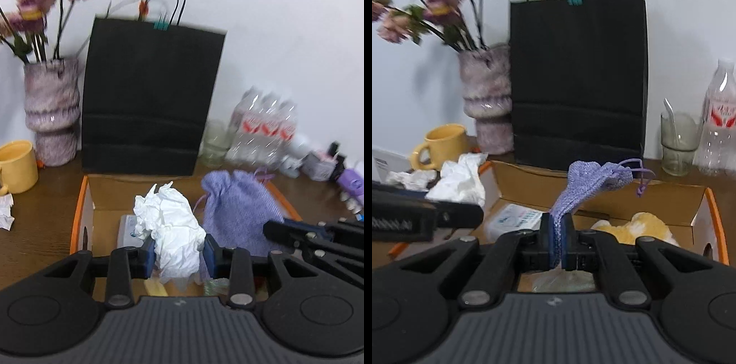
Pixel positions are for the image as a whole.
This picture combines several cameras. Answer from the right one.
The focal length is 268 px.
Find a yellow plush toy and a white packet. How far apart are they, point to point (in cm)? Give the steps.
Yellow plush toy: at (638, 227), depth: about 28.1 cm
White packet: at (516, 217), depth: about 33.5 cm
Offset in the image plane: about 14.3 cm
Depth offset = 33.5 - 28.1 = 5.4 cm
Total distance = sqrt(offset in the image plane^2 + depth offset^2) = sqrt(14.3^2 + 5.4^2) = 15.3 cm
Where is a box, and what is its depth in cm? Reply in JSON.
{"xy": [709, 213], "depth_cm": 28.2}
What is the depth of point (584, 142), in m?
0.49
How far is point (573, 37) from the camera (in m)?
0.42
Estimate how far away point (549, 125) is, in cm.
50.6
